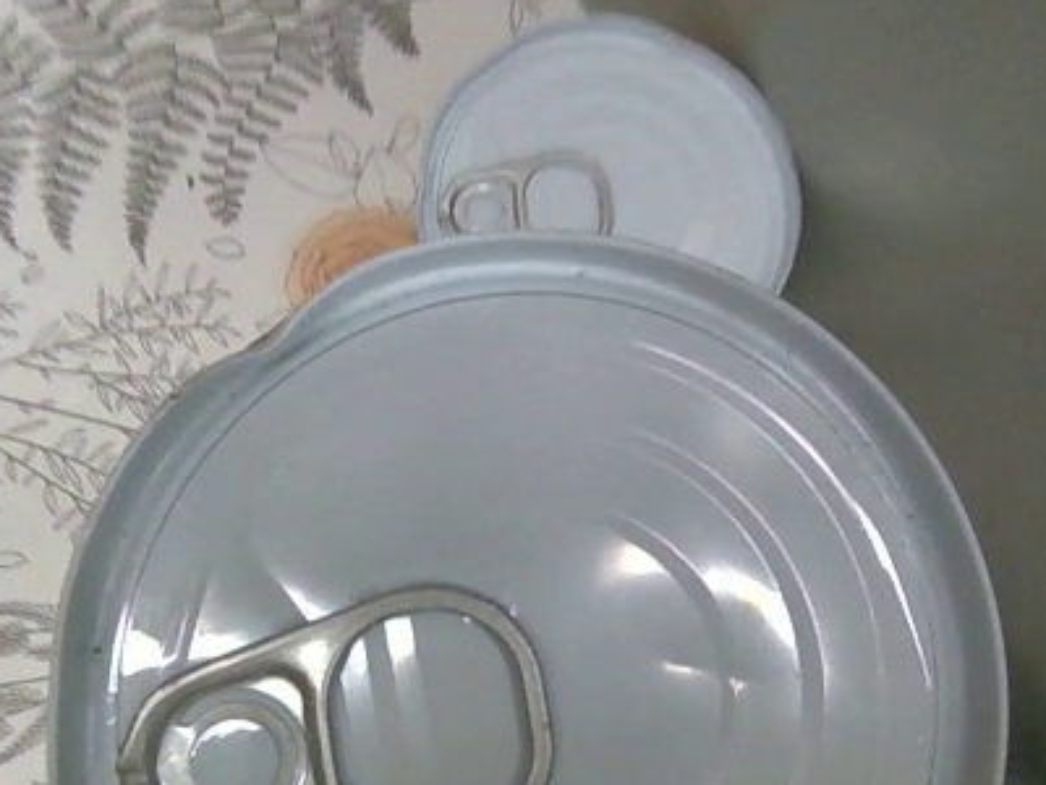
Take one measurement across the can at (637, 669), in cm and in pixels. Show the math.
True span ≈ 7.5 cm
Edge pixels: (56, 669), (1002, 669)
Span in pixels = 1002 − 56 = 946 px
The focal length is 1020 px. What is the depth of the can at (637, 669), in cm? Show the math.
Depth = focal length × true span / span in pixels = 1020 × 7.5 / 946 = 8.1 cm
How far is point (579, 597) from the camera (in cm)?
8.3
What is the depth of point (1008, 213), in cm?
15.1
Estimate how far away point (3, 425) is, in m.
0.240
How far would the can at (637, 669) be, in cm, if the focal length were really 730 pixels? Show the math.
Depth = focal length × true span / span in pixels = 730 × 7.5 / 946 = 5.8 cm
